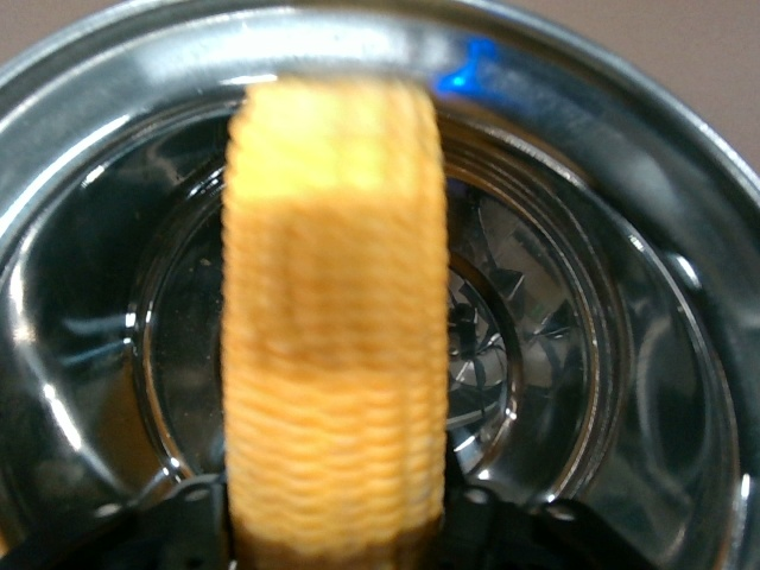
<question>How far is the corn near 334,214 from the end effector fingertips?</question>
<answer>approx. 101 mm</answer>
